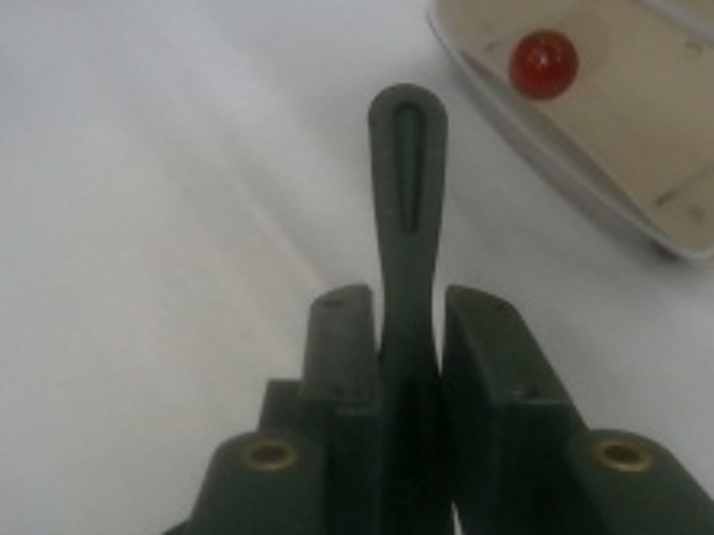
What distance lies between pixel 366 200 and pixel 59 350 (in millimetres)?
101

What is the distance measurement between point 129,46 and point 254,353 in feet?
0.424

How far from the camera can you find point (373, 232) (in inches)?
8.51

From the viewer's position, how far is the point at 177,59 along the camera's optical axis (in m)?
0.247

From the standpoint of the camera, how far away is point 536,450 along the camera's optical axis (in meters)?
0.072

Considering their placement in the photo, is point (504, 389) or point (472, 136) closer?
point (504, 389)

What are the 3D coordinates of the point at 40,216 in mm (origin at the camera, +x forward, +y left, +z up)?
(207, 95, 15)

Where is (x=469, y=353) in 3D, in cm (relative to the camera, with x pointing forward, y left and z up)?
(8.3, -1.3, -1.0)

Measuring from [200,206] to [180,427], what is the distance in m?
0.071

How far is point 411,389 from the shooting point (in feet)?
0.290

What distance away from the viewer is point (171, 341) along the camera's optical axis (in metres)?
0.189

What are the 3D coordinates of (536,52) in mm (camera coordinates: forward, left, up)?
(175, -44, 53)

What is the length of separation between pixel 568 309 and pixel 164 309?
4.65 inches

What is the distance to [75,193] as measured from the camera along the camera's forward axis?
21.2 centimetres

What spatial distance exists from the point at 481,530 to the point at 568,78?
0.130 m

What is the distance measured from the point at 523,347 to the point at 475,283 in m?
0.127

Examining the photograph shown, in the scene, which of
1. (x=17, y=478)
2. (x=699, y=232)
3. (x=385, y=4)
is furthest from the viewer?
(x=385, y=4)

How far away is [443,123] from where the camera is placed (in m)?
0.100

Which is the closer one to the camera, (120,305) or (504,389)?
(504,389)

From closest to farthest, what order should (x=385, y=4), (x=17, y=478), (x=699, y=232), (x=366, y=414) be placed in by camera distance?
(x=366, y=414) → (x=17, y=478) → (x=699, y=232) → (x=385, y=4)

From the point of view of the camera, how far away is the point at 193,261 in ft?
0.668

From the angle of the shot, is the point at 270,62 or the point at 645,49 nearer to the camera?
the point at 645,49

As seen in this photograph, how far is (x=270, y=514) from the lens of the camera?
5.9 centimetres
